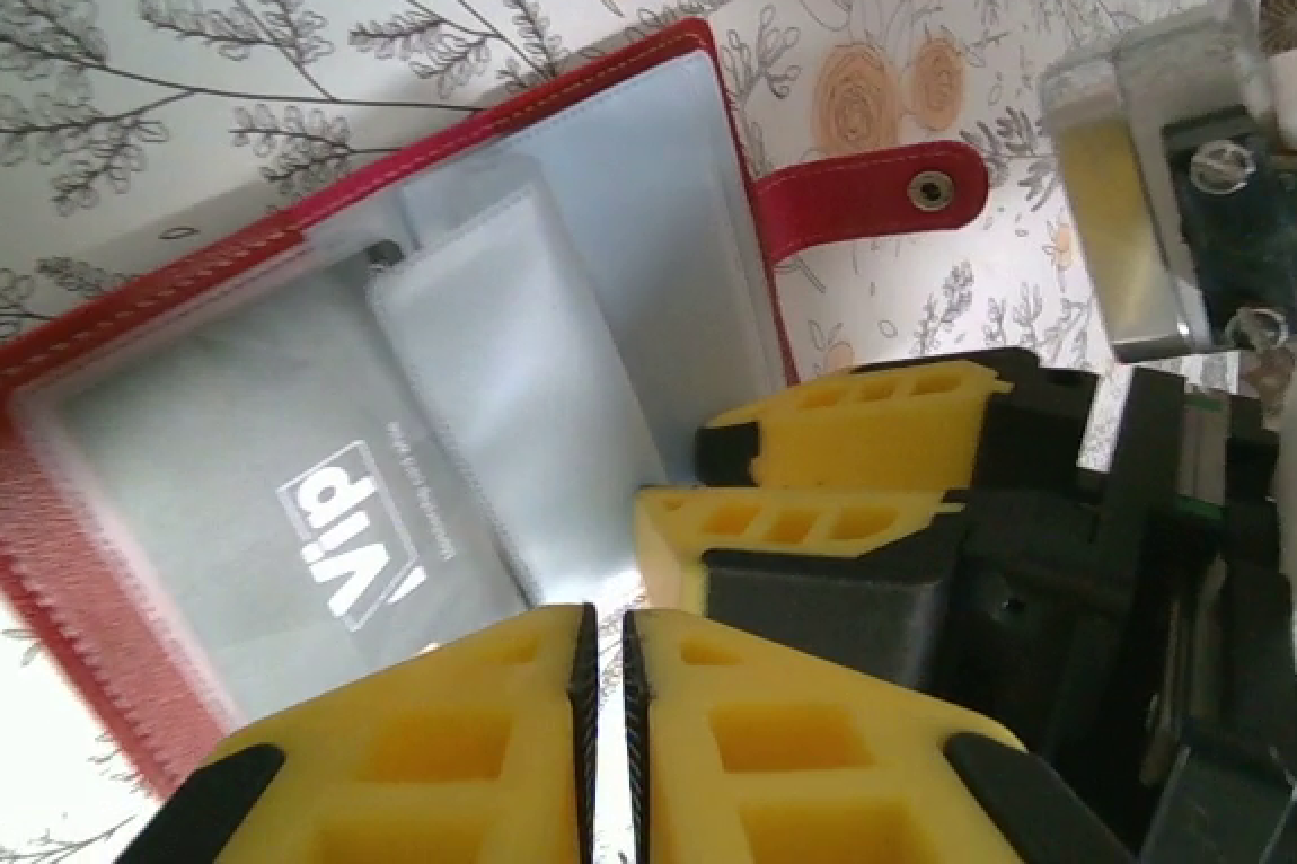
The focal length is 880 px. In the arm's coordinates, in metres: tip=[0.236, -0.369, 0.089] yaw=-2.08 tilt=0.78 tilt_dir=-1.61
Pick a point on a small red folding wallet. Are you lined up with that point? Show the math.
Small red folding wallet: at (357, 434)
Where the gripper would land if lowered vertically: (348, 500)
Error right in the image ≈ 0.003 m
Error up in the image ≈ 0.011 m
Image right, in the arm's axes = (cos(yaw), sin(yaw)) = (cos(-2.08), sin(-2.08)) = (-0.487, -0.873)
Image up, in the arm's axes = (-sin(yaw), cos(yaw)) = (0.873, -0.487)
Move = error right × image right + error up × image up = 0.003 × (-0.487, -0.873) + 0.011 × (0.873, -0.487) = (0.008, -0.008) m
New position = tip + move = (0.236, -0.369) + (0.008, -0.008) = (0.244, -0.377) m
Distance to move = √(0.008² + (-0.008)²) = 0.011 m
Lined up (within 0.02 m)? 0.011 < 0.02, so yes
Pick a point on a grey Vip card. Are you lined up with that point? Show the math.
Grey Vip card: at (262, 456)
Where the gripper would land if lowered vertically: (348, 500)
Error right in the image ≈ -0.013 m
Error up in the image ≈ 0.010 m
Image right, in the arm's axes = (cos(yaw), sin(yaw)) = (cos(-2.08), sin(-2.08)) = (-0.487, -0.873)
Image up, in the arm's axes = (-sin(yaw), cos(yaw)) = (0.873, -0.487)
Move = error right × image right + error up × image up = -0.013 × (-0.487, -0.873) + 0.010 × (0.873, -0.487) = (0.015, 0.006) m
New position = tip + move = (0.236, -0.369) + (0.015, 0.006) = (0.251, -0.363) m
Distance to move = √(0.015² + 0.006²) = 0.016 m
Lined up (within 0.02 m)? 0.016 < 0.02, so yes
